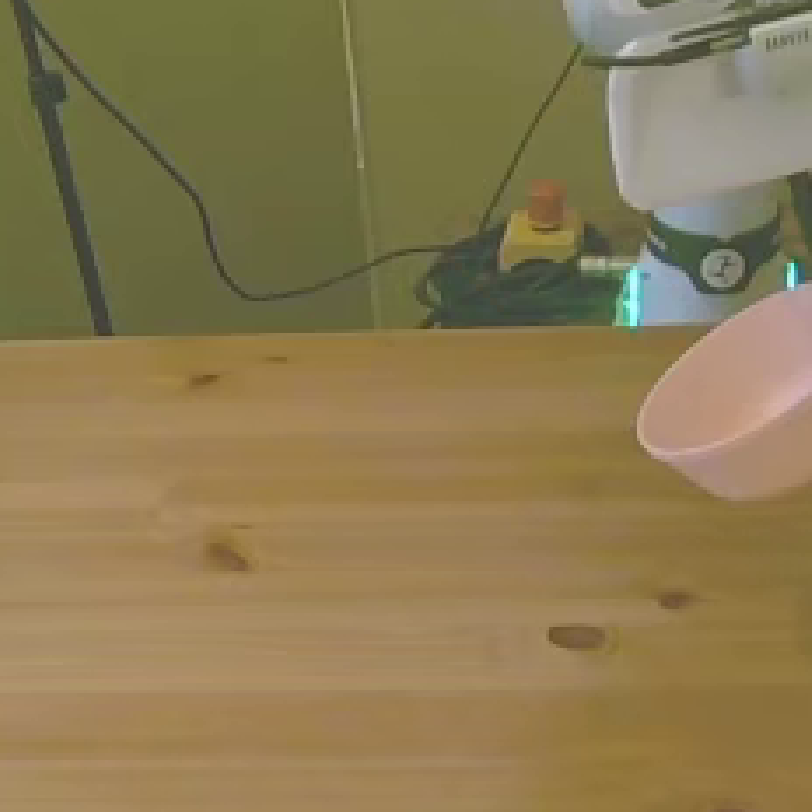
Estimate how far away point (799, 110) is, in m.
0.594
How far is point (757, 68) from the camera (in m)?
0.593
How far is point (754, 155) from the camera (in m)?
0.600
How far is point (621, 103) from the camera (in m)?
0.593
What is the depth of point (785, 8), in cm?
57.4
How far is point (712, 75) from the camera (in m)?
0.595
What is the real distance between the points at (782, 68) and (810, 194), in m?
0.056
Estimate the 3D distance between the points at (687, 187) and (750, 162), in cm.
2.9
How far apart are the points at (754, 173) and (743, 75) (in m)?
0.042
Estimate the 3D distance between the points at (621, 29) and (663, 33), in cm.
1.8
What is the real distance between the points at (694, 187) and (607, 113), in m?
0.050
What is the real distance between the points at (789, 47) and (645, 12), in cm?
6.5
